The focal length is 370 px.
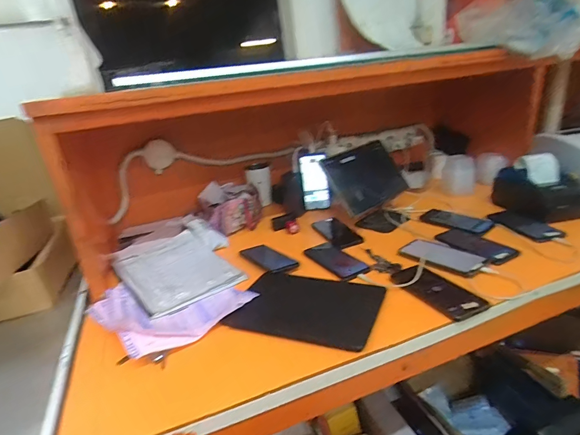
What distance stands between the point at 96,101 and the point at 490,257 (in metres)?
0.806

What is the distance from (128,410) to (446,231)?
729 mm

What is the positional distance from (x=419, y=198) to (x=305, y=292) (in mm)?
485

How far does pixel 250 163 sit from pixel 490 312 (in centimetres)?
77.8

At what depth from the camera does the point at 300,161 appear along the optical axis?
3.719 ft

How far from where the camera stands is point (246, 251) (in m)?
0.902

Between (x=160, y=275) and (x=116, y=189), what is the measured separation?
36.9 cm

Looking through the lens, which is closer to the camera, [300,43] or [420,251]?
[420,251]

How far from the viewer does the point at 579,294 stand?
72.5 cm

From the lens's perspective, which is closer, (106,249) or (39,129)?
(39,129)

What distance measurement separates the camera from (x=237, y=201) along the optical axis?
3.290 feet

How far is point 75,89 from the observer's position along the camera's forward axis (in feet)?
3.292

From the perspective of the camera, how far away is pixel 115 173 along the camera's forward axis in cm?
104.1

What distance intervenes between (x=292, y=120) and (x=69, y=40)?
67.8 centimetres

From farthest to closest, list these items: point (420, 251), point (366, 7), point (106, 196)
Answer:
1. point (366, 7)
2. point (106, 196)
3. point (420, 251)

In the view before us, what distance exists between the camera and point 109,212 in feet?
3.440

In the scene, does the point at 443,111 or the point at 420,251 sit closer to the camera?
the point at 420,251

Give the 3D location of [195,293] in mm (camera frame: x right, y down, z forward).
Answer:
(-188, 150, 741)

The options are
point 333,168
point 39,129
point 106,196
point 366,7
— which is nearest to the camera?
point 39,129

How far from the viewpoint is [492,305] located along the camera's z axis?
0.622 m

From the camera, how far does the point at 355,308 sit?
74.6cm

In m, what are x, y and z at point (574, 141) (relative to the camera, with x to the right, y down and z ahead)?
(0.666, -0.178, 0.871)

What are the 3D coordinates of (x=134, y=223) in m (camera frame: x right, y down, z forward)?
(-0.455, 0.016, 1.089)
